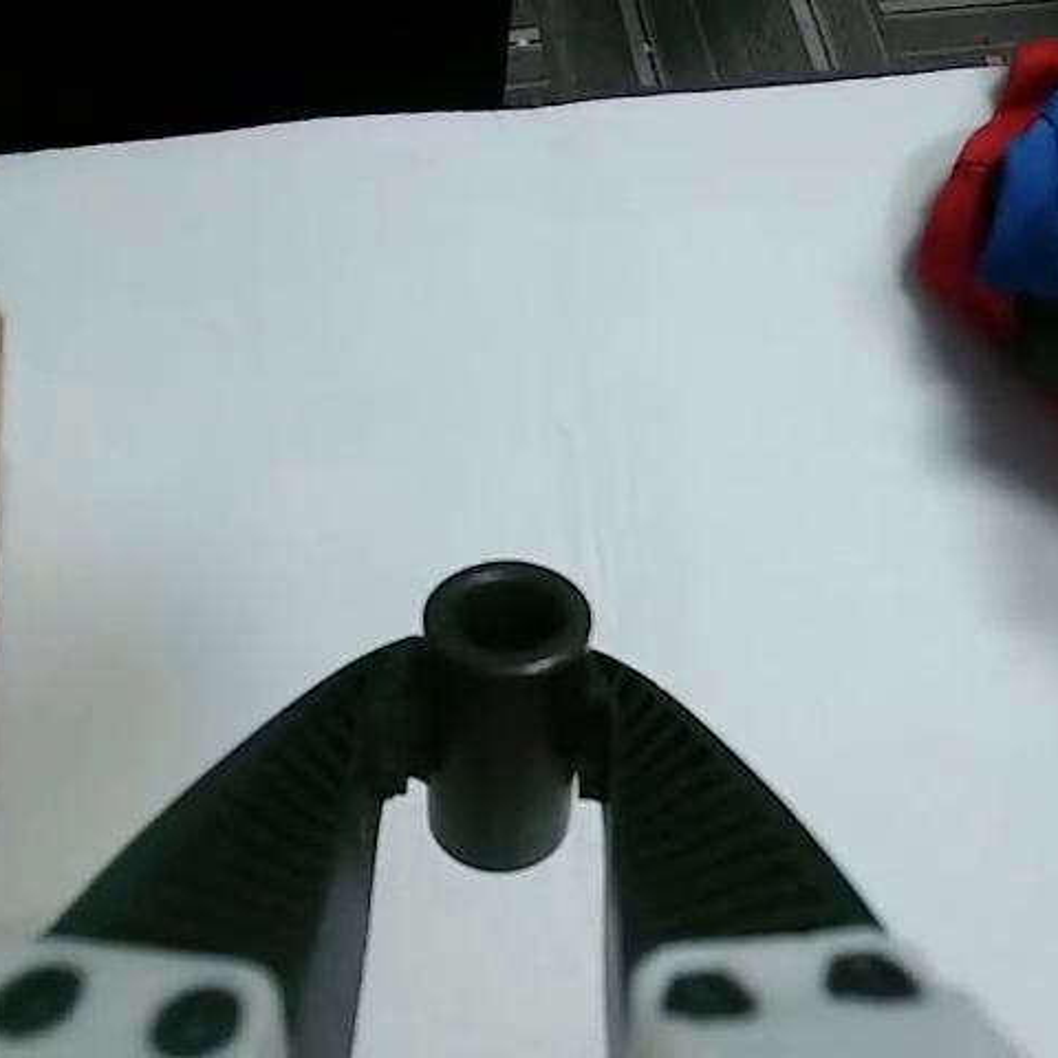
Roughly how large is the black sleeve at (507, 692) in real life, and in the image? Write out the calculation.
Actual span ≈ 3.8 cm
Endpoints: (503, 872), (511, 563)
Span in pixels = √((511 − 503)² + (872 − 563)²) = 309 px
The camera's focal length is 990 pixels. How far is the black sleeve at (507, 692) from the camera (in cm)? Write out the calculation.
Depth = focal length × actual span ÷ span in pixels = 990 × 3.8 ÷ 309 = 12.2 cm
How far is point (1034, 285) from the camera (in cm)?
30.0
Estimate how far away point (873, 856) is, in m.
0.267
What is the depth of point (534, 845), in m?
0.124
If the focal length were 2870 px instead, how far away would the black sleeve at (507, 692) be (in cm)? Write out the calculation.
Depth = focal length × actual span ÷ span in pixels = 2870 × 3.8 ÷ 309 = 35.3 cm
